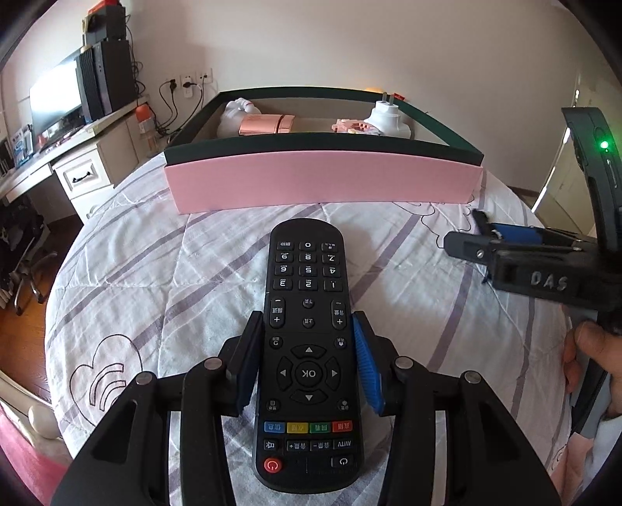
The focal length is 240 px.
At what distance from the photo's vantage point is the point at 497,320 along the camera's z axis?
118 mm

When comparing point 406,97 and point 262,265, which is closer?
point 262,265

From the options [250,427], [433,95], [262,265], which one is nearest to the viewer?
[250,427]

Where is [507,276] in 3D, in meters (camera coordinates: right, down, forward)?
(0.098, 0.010, 0.085)

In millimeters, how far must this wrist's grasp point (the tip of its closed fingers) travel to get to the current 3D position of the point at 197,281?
68

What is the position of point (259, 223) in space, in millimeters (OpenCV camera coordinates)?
(-33, -24, 170)

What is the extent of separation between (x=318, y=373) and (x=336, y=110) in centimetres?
37.4

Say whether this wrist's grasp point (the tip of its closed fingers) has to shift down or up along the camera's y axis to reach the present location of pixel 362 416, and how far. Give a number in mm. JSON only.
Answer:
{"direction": "down", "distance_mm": 37}

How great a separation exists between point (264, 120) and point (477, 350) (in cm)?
25.4

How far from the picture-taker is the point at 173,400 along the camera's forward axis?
0.061m

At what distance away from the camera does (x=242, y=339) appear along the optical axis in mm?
89

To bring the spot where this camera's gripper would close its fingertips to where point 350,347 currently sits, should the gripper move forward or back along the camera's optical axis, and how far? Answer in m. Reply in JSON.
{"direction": "back", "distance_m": 0.031}

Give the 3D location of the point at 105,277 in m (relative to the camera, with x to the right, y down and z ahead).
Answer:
(-0.144, 0.015, 0.128)

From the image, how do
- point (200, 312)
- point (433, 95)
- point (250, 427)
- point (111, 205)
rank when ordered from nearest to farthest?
1. point (250, 427)
2. point (200, 312)
3. point (111, 205)
4. point (433, 95)

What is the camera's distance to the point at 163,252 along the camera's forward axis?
0.481 ft

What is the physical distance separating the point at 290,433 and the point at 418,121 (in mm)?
353

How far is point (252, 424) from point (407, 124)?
37.7 cm

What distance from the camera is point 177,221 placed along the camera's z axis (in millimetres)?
170

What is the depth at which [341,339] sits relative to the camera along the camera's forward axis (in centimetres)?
10.2

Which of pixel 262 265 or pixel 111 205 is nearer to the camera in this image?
pixel 262 265

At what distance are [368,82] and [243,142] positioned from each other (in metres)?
1.314

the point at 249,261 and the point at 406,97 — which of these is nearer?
the point at 249,261

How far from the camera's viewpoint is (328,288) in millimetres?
120

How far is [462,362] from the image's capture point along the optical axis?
10.2 centimetres

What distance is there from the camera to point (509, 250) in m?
0.094

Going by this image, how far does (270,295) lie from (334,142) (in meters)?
0.113

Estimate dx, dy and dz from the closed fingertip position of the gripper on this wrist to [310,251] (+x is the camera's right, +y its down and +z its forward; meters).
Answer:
(0.003, -0.037, 0.005)
